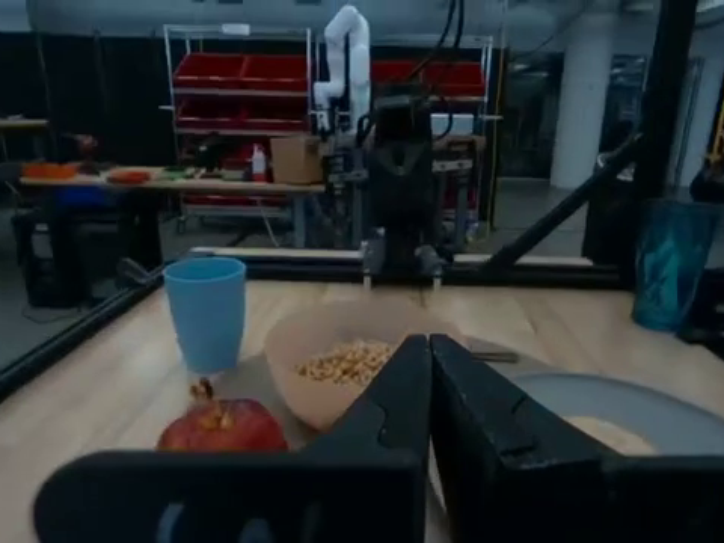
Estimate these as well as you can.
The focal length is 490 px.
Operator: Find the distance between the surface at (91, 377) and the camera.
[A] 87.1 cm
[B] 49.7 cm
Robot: B
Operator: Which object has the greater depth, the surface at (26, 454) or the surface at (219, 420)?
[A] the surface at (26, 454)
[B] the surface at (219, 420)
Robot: A
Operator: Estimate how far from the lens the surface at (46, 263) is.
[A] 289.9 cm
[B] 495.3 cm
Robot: A
